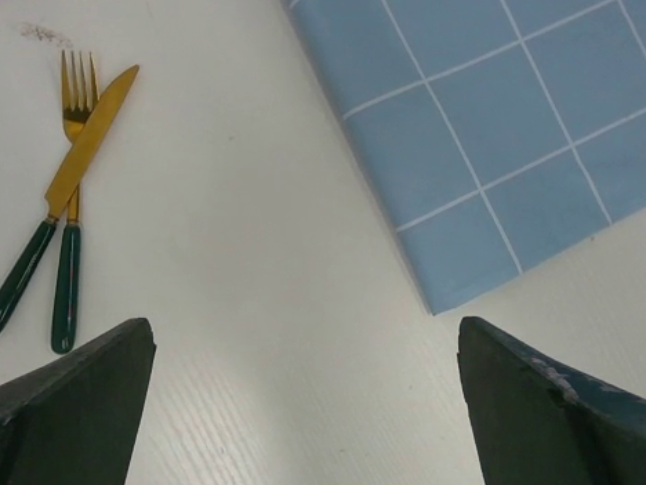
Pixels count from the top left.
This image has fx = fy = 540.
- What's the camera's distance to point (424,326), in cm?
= 36.6
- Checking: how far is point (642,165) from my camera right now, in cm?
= 39.1
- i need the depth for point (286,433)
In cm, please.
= 35.1
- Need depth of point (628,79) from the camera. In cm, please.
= 39.5
